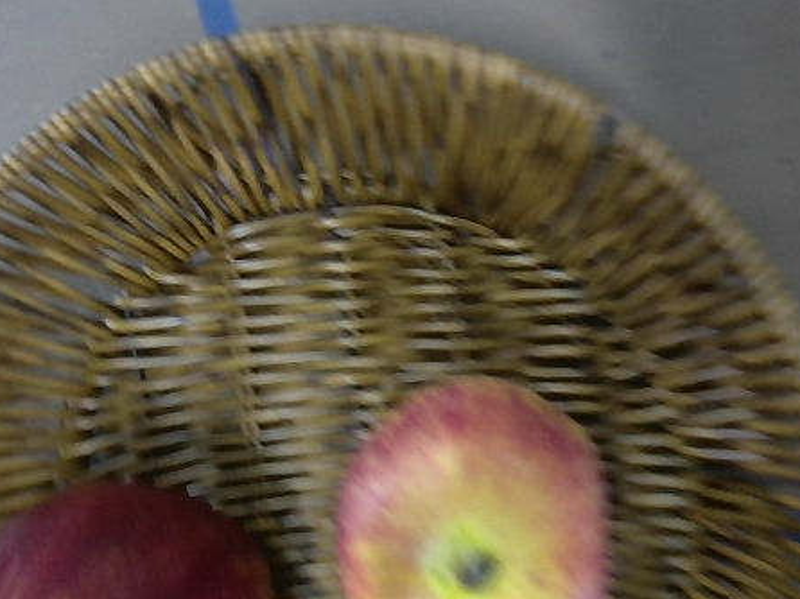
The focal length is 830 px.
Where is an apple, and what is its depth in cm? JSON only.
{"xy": [472, 520], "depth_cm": 16.5}
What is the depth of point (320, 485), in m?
0.222
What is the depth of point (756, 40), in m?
0.202
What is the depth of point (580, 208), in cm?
19.6
